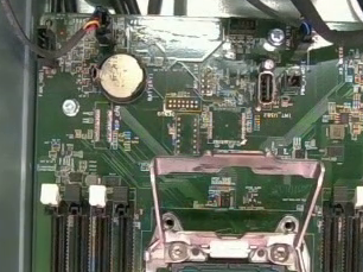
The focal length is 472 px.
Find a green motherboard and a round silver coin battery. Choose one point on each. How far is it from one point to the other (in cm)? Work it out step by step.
Green motherboard: at (234, 111), depth ~ 22.1 cm
Round silver coin battery: at (121, 78), depth ~ 21.3 cm
Difference across the image ~ 5.3 cm
Depth difference = 22.1 - 21.3 = 0.8 cm
Total distance = sqrt(difference across the image**2 + depth difference**2) = sqrt(5.3**2 + 0.8**2) = 5.4 cm
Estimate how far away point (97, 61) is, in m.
0.213
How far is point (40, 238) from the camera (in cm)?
21.7
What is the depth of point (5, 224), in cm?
19.6
